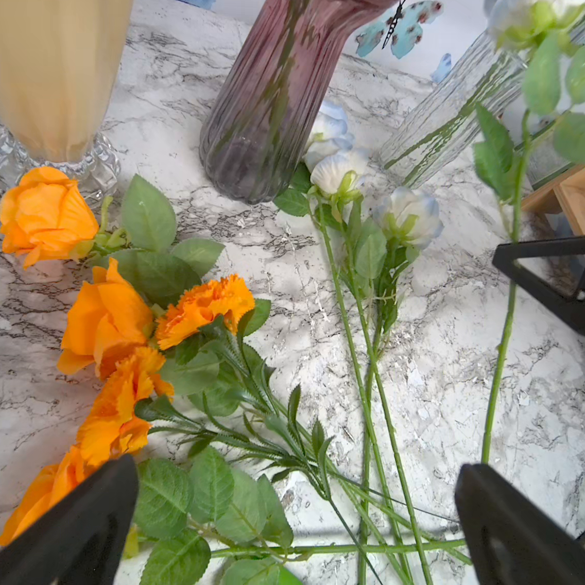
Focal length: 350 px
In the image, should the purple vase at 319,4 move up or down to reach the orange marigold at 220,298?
Down
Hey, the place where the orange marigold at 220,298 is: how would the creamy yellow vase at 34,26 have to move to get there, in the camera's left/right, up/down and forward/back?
7.0 centimeters to the right / 12.3 centimeters down / 7.7 centimeters forward
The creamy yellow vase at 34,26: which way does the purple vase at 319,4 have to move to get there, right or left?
Left
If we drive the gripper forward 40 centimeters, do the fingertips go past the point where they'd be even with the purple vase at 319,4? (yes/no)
Yes
